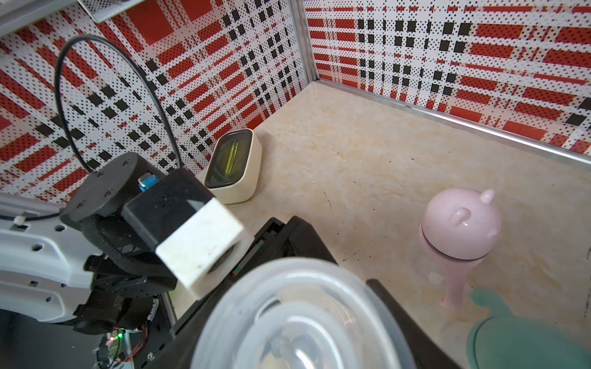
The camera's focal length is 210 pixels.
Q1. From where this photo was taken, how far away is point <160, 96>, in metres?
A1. 0.545 m

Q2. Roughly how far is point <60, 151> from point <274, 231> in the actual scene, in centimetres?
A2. 60.7 cm

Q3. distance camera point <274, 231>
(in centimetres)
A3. 17.0 cm

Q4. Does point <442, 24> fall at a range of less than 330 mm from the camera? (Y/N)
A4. N

